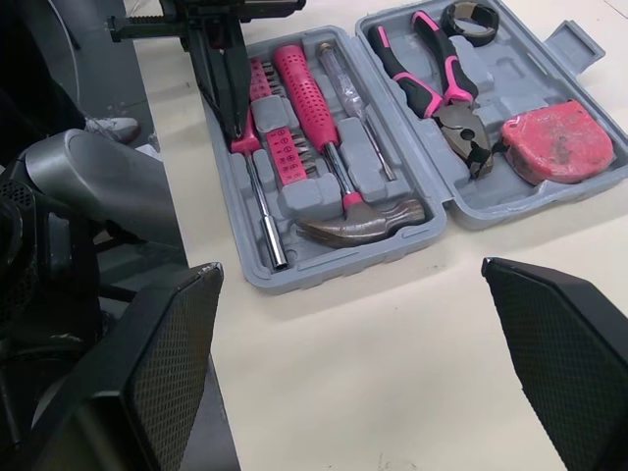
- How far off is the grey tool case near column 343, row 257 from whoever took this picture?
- 21.2 cm
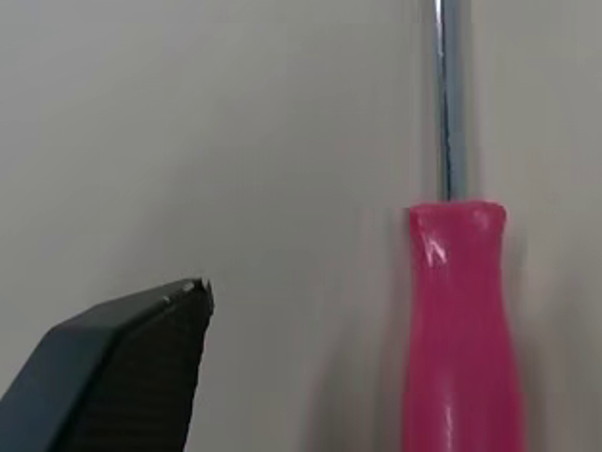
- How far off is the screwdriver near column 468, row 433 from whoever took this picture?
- 11.8 cm
